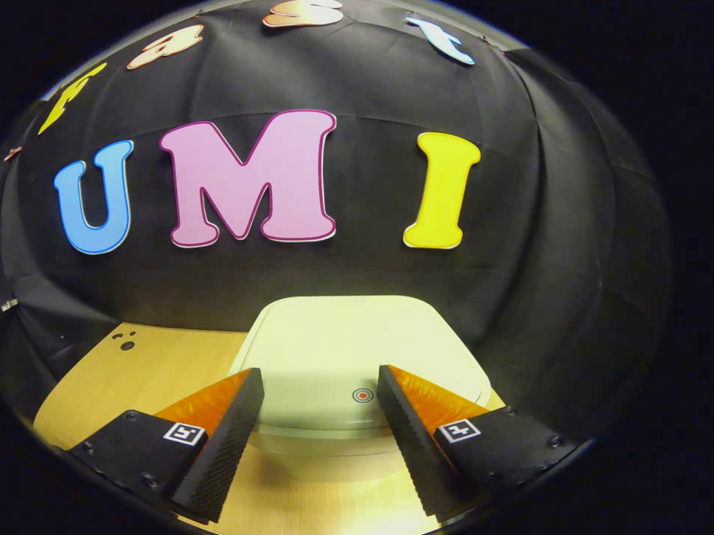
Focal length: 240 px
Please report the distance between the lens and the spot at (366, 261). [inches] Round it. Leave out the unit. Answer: 21
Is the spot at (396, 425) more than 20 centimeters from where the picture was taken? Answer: No
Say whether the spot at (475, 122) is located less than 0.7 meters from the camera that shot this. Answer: Yes
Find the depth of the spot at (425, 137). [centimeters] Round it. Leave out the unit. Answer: 41
